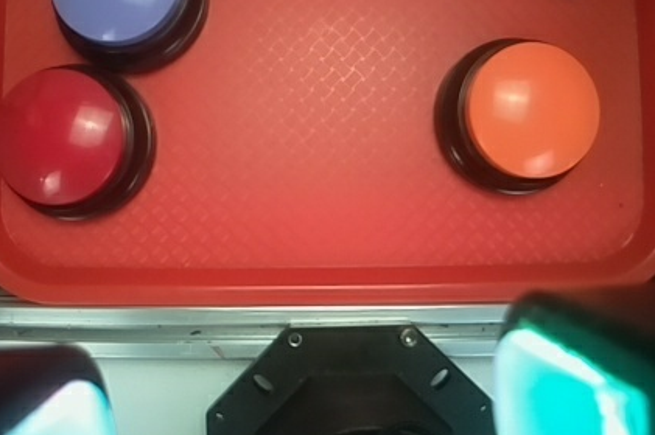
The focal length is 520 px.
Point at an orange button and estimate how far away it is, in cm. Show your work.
Pixel: (531, 106)
Edge pixels: (532, 42), (532, 177)
Apparent span = 177 - 42 = 135 px
Physical span ≈ 7.1 cm
Distance = focal length * physical span / apparent span = 520 * 7.1 / 135 = 27.3 cm
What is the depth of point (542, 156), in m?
0.261
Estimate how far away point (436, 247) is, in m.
0.290
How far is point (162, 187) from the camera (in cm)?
28.8
